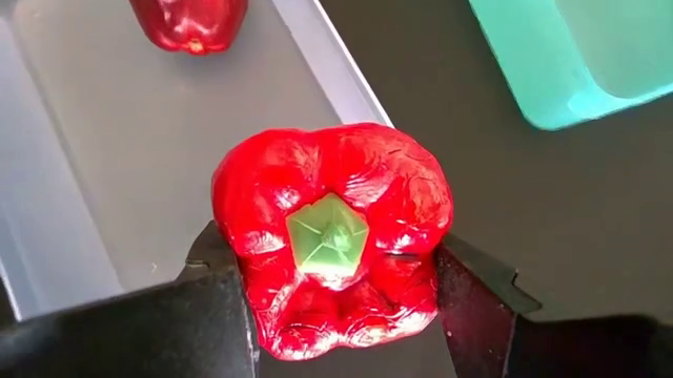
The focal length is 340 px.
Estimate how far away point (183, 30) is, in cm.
20.6
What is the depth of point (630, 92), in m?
0.248
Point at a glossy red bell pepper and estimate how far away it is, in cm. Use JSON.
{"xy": [334, 236], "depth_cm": 9.3}
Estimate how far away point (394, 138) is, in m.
0.103
